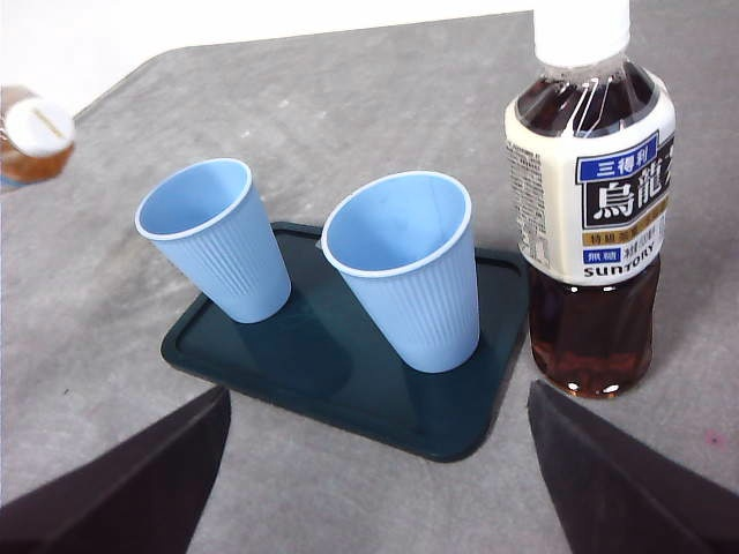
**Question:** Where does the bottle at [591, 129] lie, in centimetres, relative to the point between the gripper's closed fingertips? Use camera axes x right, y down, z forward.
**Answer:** (7.3, -8.0, 5.8)

